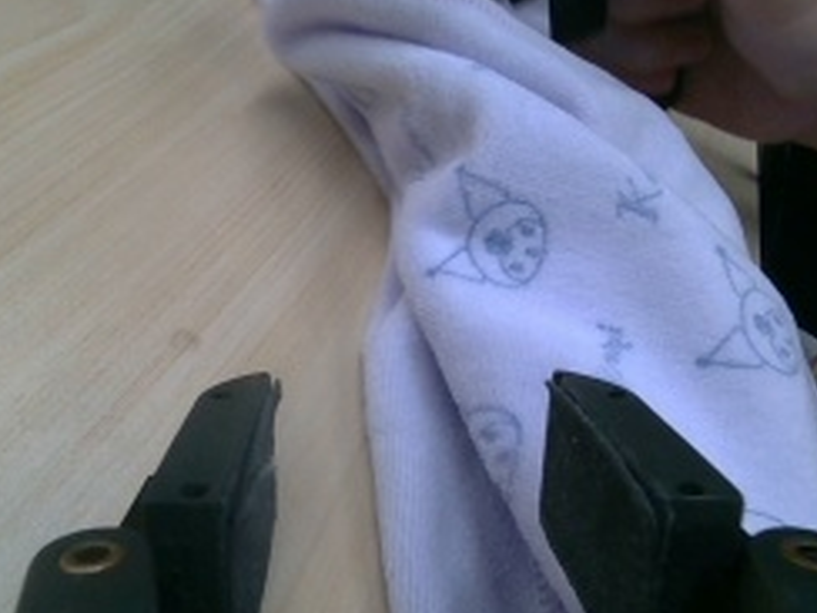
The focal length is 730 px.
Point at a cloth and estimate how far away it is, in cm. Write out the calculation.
Pixel: (570, 262)
Opposite edges: (369, 407), (793, 323)
Span in pixels = sqrt((793 - 369)^2 + (407 - 323)^2) = 432 px
Actual span ≈ 9.9 cm
Distance = focal length * actual span / span in pixels = 730 * 9.9 / 432 = 16.7 cm
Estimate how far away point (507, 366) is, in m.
0.136
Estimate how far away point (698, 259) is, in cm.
16.3
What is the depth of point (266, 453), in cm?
9.3
